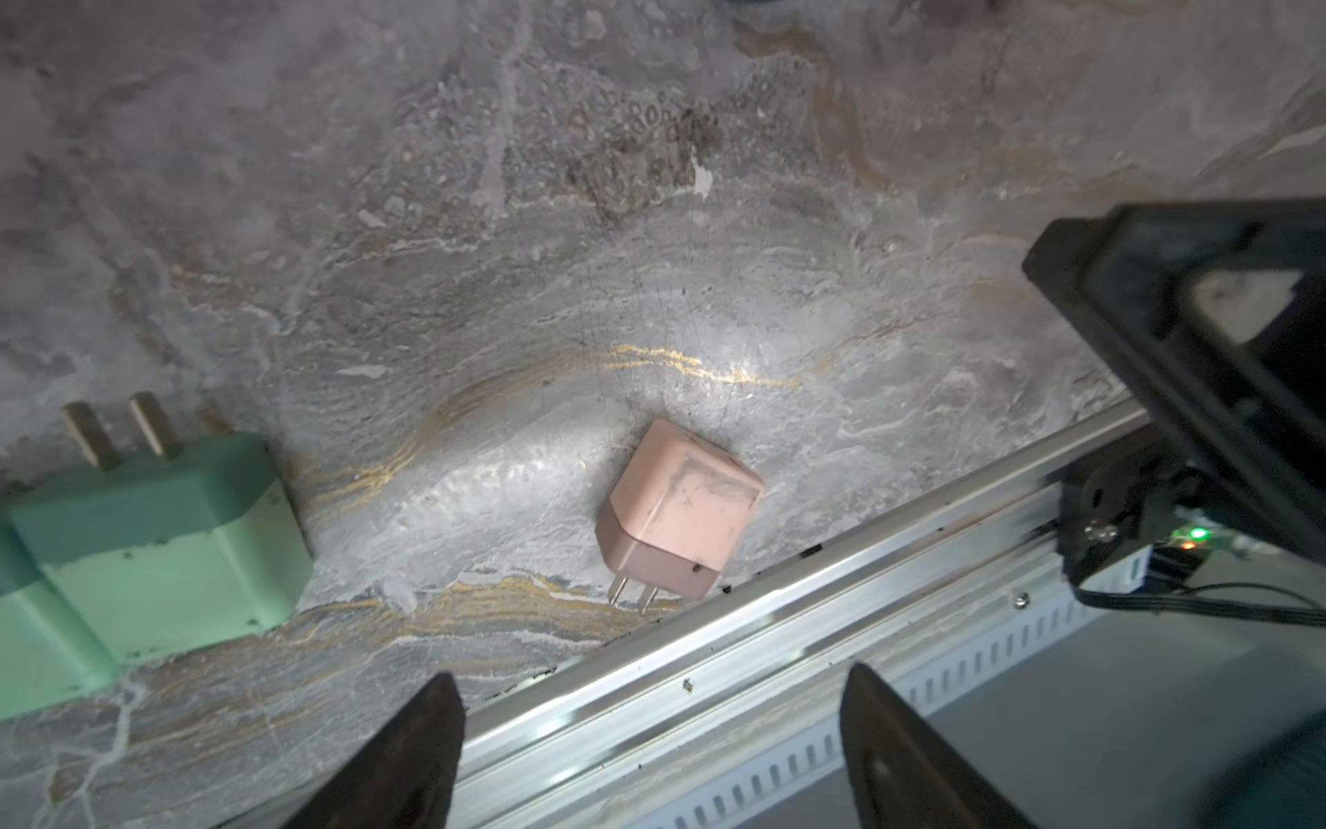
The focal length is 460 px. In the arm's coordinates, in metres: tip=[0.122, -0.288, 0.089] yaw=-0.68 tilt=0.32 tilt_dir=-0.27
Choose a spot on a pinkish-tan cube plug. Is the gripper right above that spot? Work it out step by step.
Pinkish-tan cube plug: pixel (679, 508)
Where the gripper would land: (592, 506)
Error right in the picture ≈ 0.024 m
Error up in the picture ≈ 0.007 m
Picture right, in the arm's axes = (cos(yaw), sin(yaw)) = (cos(-0.68), sin(-0.68)) = (0.778, -0.629)
Picture up, in the arm's axes = (-sin(yaw), cos(yaw)) = (0.629, 0.778)
Move = error right * picture right + error up * picture up = 0.024 * (0.778, -0.629) + 0.007 * (0.629, 0.778) = (0.023, -0.010) m
New position = tip + move = (0.122, -0.288) + (0.023, -0.010) = (0.145, -0.298) m
Length of the move = sqrt(0.023^2 + (-0.010)^2) = 0.025 m
Lined up (within 0.02 m)? 0.025 >= 0.02, so no
